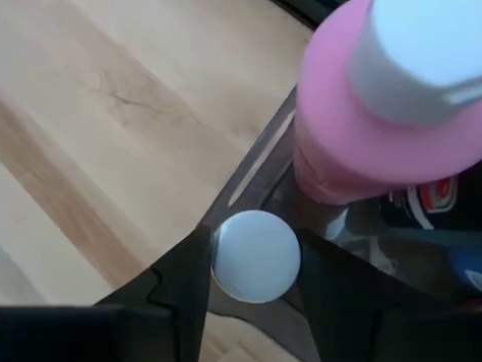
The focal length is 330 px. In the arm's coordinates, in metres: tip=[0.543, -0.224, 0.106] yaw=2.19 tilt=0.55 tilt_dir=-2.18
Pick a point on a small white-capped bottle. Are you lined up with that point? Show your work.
Small white-capped bottle: at (254, 255)
Spot straight below the gripper: (256, 240)
Gap right in the picture ≈ 0.001 m
Gap up in the picture ≈ -0.004 m
Picture right, in the arm's axes = (cos(yaw), sin(yaw)) = (cos(2.19), sin(2.19)) = (-0.580, 0.814)
Picture up, in the arm's axes = (-sin(yaw), cos(yaw)) = (-0.814, -0.580)
Move = gap right × picture right + gap up × picture up = 0.001 × (-0.580, 0.814) + (-0.004) × (-0.814, -0.580) = (0.003, 0.003) m
Goal = tip + move = (0.543, -0.224) + (0.003, 0.003) = (0.546, -0.221) m
Distance to move = √(0.003² + 0.003²) = 0.004 m
Lined up (within 0.02 m)? 0.004 < 0.02, so yes
